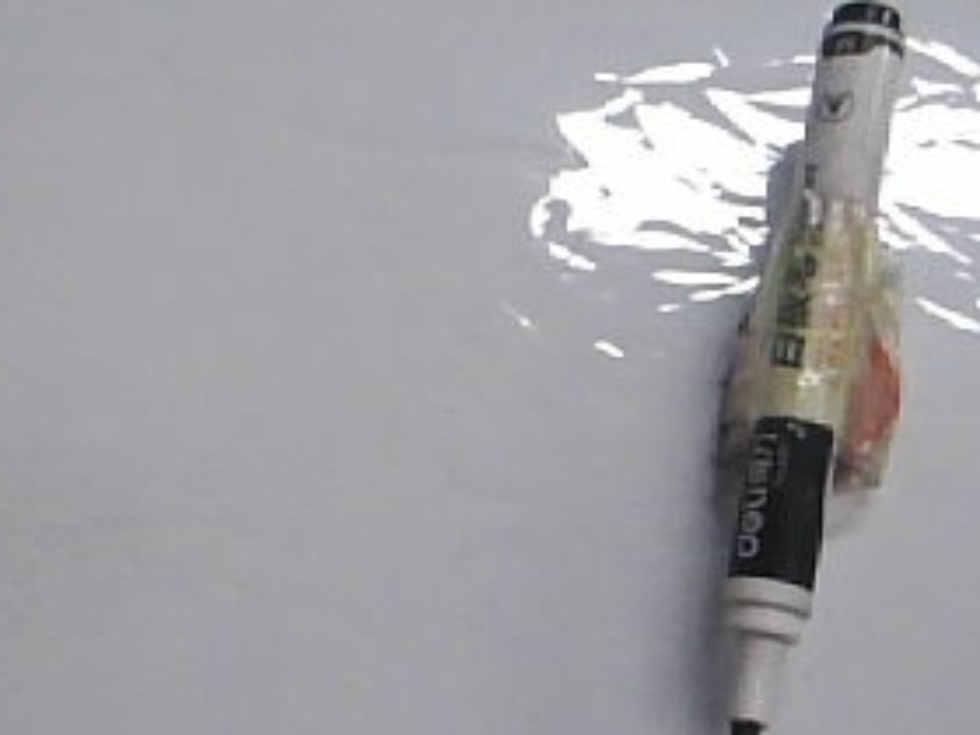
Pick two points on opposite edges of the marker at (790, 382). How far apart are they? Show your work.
Physical span ≈ 2.8 cm
Opposite edges: (733, 381), (894, 385)
Span in pixels = √((894 - 733)² + (385 - 381)²) = 161 px
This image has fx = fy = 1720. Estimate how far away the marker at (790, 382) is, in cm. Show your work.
Depth = focal length × physical span / span in pixels = 1720 × 2.8 / 161 = 29.9 cm
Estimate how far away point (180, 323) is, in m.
0.318
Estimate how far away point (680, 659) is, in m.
0.298
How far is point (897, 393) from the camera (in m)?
0.307
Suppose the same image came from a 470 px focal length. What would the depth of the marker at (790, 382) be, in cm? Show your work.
Depth = focal length × physical span / span in pixels = 470 × 2.8 / 161 = 8.2 cm
